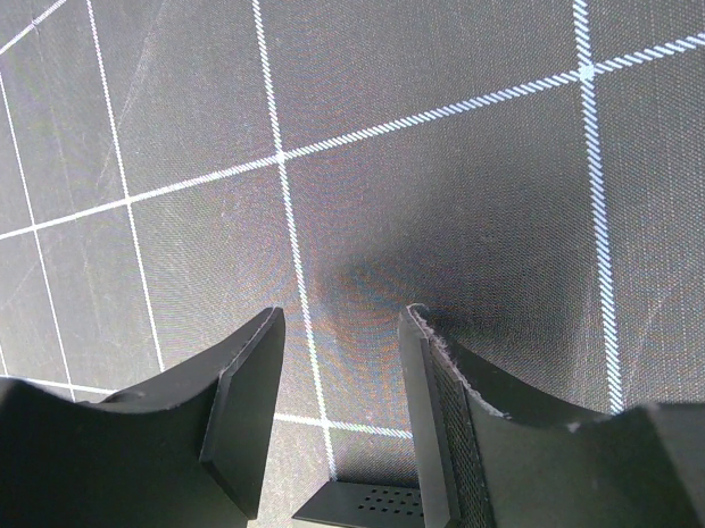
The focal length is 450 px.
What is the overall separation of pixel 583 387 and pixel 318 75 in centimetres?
13.1

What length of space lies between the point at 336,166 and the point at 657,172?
0.313 feet

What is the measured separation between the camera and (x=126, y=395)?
7.3 cm

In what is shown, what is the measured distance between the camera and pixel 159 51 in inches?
7.68

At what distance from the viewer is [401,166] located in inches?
5.71

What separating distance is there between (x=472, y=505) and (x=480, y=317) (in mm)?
74

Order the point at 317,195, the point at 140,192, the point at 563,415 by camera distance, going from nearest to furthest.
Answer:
the point at 563,415
the point at 317,195
the point at 140,192

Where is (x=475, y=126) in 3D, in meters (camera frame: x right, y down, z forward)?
(0.036, -0.040, 0.131)

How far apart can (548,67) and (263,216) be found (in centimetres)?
11.3

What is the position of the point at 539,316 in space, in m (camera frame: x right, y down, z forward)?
(0.055, 0.015, 0.130)

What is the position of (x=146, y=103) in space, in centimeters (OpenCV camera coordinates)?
(-9.6, -7.5, 20.6)

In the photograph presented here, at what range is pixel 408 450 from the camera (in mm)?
162

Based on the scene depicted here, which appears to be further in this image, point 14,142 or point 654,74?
point 14,142

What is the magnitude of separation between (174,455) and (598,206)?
0.11 metres

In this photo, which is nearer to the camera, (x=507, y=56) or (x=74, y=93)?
(x=507, y=56)

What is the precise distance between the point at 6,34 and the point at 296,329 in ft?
0.84

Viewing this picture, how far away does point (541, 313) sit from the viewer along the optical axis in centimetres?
13.0

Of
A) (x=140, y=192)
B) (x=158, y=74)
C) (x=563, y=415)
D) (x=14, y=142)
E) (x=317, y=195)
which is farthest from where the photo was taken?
(x=14, y=142)

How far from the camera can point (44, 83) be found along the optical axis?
0.25m

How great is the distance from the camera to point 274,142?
0.558 ft

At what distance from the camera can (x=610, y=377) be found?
12.3cm

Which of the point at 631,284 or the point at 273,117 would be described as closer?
the point at 631,284

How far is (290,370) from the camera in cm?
18.6
